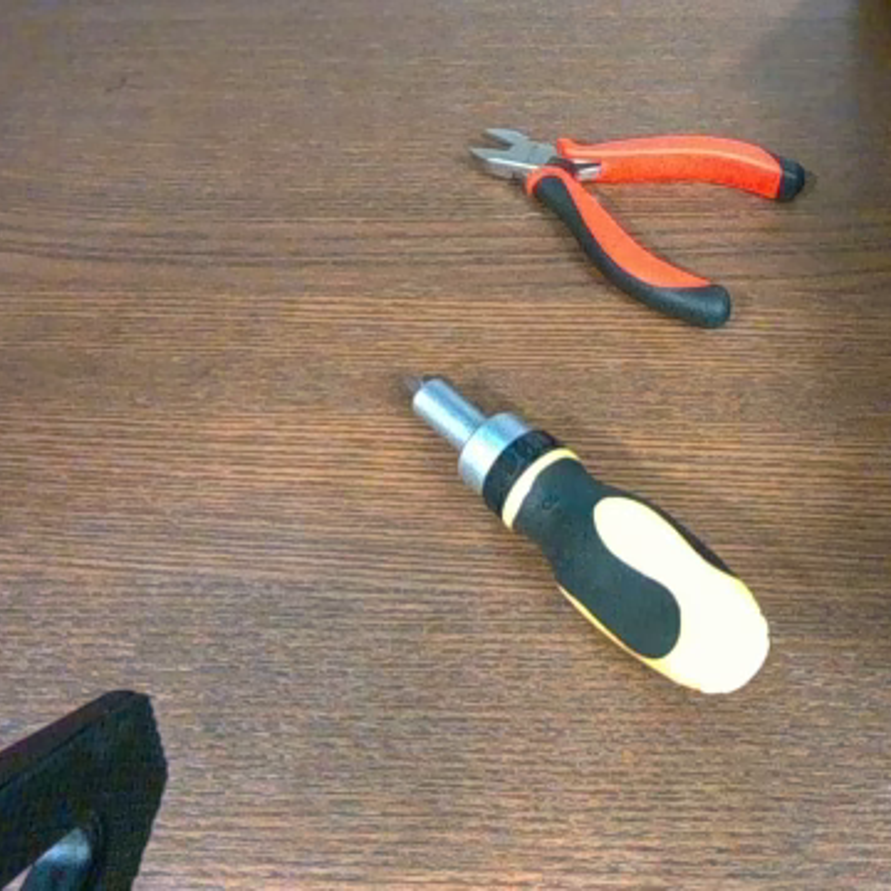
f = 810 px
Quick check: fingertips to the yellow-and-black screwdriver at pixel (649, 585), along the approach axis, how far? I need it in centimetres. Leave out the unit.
7.1
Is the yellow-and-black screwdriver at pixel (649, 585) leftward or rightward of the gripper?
right
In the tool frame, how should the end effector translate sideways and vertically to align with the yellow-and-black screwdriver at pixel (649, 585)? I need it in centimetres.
right by 2.3; down by 3.0
